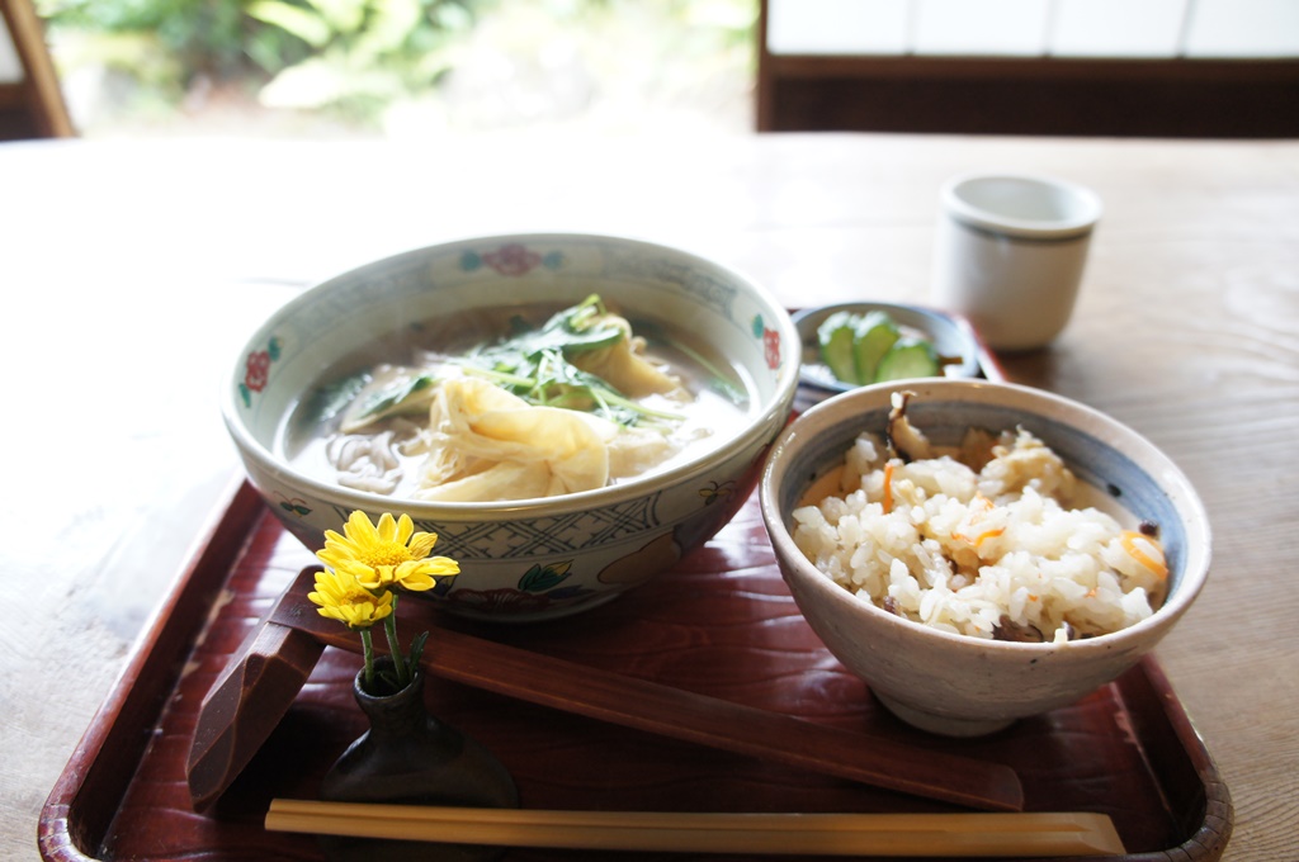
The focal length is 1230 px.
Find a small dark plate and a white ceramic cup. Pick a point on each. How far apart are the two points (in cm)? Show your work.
Small dark plate: pixel (907, 318), depth ~ 52.3 cm
White ceramic cup: pixel (1012, 255), depth ~ 52.6 cm
Difference in the image plane ~ 5.3 cm
Depth difference = 52.6 - 52.3 = 0.3 cm
Straight-line distance = sqrt(difference in the image plane**2 + depth difference**2) = sqrt(5.3**2 + 0.3**2) = 5.3 cm
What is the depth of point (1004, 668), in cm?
29.9
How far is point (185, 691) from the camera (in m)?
0.361
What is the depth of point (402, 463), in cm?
40.2
